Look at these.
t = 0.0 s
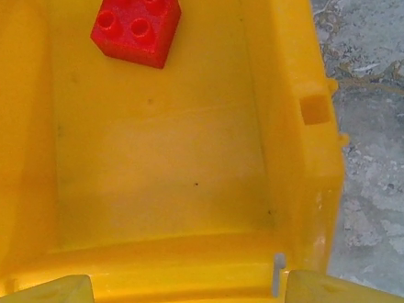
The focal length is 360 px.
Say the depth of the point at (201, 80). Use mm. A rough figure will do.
171 mm
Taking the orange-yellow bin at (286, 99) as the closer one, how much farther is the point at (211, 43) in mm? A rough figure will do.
81 mm
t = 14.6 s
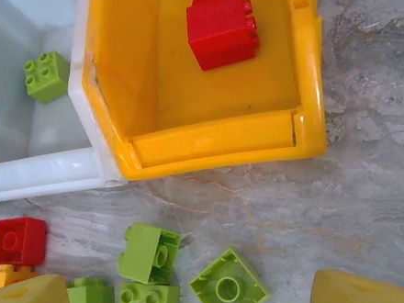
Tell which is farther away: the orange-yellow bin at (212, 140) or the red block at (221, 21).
The red block
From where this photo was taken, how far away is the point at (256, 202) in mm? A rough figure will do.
222 mm
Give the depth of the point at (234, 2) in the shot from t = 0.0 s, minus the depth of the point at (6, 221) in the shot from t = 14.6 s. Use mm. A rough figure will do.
-76 mm
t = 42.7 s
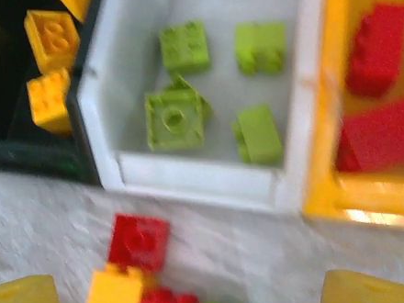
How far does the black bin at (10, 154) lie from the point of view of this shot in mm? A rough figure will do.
238 mm
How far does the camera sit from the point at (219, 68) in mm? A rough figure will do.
263 mm
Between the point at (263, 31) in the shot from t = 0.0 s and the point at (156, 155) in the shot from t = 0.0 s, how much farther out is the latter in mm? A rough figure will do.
53 mm
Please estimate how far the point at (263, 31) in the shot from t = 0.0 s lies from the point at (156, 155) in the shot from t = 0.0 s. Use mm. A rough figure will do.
78 mm
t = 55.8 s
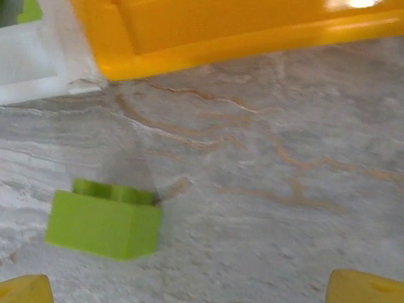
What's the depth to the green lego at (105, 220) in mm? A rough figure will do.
120 mm
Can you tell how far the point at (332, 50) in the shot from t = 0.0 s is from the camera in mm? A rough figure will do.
169 mm
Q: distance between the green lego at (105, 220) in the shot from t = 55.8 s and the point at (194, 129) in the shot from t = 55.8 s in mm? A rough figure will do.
55 mm
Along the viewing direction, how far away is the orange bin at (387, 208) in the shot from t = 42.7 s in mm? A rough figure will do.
183 mm
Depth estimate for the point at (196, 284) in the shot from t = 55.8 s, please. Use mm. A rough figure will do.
141 mm
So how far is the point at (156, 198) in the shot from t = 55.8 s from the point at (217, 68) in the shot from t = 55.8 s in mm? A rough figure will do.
61 mm
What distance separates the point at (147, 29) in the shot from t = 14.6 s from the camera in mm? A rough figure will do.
267 mm
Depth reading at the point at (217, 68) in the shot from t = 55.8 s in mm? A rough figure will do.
155 mm
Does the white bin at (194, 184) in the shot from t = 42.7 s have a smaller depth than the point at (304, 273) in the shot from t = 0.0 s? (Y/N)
N
